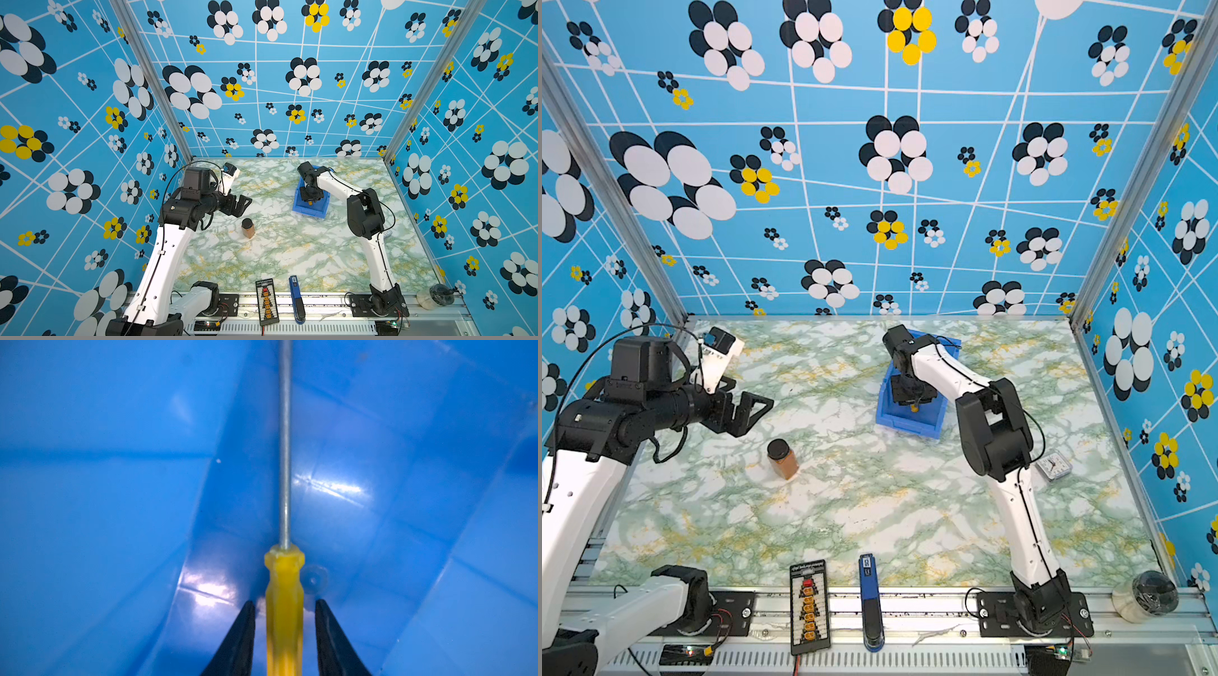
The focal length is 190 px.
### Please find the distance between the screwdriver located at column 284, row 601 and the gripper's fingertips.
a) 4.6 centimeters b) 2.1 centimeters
b)

